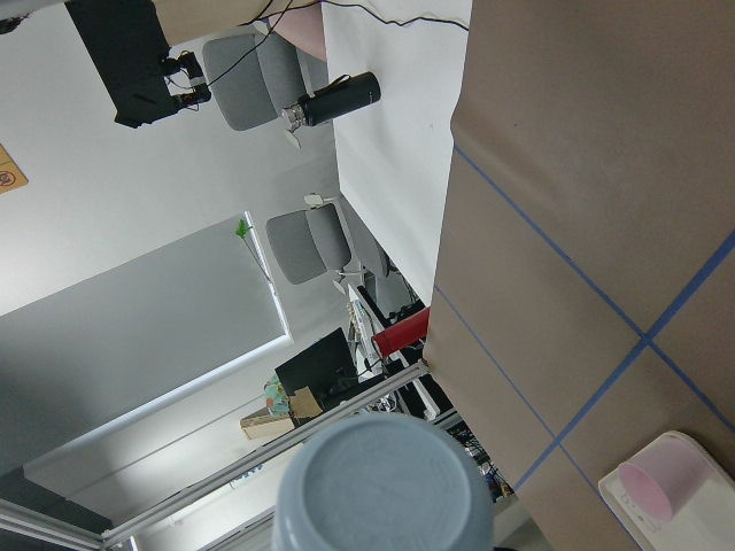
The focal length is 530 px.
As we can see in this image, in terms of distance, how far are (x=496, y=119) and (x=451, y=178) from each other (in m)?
0.189

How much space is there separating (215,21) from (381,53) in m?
0.359

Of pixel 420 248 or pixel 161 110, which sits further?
pixel 420 248

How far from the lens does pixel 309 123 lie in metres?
1.205

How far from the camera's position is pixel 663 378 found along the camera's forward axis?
2.097 feet

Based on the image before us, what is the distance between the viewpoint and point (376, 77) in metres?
1.220

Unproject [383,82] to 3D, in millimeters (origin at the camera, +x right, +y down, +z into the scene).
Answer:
(32, -434, 1201)

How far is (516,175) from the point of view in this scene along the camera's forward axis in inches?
28.54

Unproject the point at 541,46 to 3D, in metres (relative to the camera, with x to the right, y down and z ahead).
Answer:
(0.189, -0.249, 0.581)

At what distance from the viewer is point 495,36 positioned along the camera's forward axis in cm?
63.9

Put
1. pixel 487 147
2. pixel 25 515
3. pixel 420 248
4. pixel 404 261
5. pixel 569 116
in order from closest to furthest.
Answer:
1. pixel 569 116
2. pixel 487 147
3. pixel 25 515
4. pixel 420 248
5. pixel 404 261

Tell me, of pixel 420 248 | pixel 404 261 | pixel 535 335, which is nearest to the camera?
pixel 535 335

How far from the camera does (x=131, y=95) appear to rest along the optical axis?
3.775ft

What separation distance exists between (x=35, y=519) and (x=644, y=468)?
3.509ft

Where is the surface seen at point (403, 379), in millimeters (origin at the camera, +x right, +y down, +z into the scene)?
(95, 288, 1445)

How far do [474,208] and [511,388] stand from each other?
1.291 feet

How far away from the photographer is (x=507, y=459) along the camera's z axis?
4.095 ft

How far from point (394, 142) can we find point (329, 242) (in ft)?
6.288

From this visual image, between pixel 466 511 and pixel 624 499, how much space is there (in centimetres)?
82.2

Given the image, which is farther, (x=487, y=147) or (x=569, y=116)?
(x=487, y=147)

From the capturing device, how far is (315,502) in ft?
0.577

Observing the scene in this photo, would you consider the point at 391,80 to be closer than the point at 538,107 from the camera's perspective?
No

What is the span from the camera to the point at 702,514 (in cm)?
68.1
